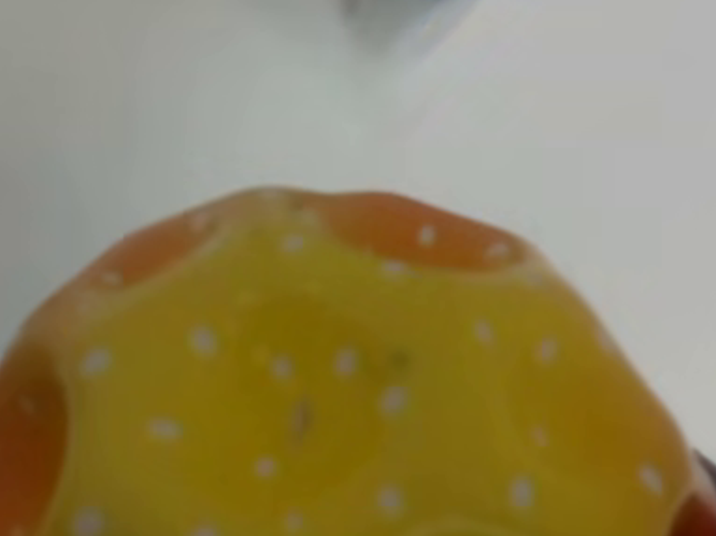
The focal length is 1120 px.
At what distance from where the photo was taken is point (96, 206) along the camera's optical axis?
370 millimetres

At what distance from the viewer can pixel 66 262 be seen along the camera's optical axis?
0.37 meters

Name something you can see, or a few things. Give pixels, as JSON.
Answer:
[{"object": "ball", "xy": [313, 460]}]

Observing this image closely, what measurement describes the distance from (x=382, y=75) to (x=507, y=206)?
61 mm

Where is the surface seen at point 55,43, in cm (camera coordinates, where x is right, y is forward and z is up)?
(-10.1, 36.9, 7.5)

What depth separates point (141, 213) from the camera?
14.66 inches

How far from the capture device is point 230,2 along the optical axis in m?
0.37

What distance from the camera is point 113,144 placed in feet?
1.22

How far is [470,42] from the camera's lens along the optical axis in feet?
1.24

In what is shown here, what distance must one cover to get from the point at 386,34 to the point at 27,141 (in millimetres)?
125

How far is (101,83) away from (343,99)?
0.08 m

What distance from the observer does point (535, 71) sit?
14.97 inches

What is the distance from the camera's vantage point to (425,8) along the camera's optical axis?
378 millimetres

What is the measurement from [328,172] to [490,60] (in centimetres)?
6.6

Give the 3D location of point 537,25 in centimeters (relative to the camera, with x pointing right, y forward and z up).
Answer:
(6.0, 38.1, 8.1)
